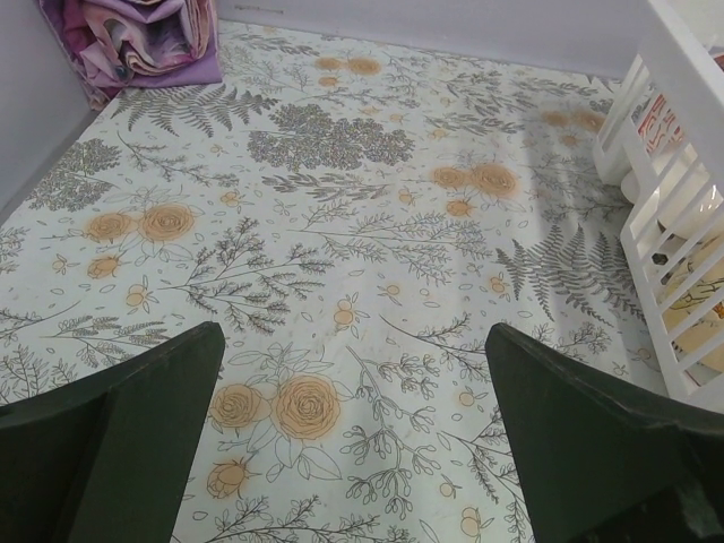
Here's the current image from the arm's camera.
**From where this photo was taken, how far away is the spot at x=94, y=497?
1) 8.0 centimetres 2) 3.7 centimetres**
1

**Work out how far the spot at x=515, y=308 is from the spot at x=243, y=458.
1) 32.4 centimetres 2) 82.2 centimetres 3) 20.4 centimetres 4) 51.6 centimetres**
3

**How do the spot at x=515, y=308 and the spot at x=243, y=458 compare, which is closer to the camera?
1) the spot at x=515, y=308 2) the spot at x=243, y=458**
2

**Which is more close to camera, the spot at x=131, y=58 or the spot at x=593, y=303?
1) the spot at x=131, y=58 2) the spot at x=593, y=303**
2

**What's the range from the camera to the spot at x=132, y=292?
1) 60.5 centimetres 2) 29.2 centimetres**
2

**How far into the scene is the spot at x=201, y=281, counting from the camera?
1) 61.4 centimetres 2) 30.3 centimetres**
2

